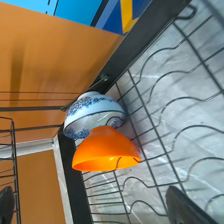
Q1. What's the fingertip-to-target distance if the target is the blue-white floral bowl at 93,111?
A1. about 14.1 centimetres

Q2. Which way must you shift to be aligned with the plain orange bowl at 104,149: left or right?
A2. right

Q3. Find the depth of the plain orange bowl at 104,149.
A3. about 21.6 centimetres

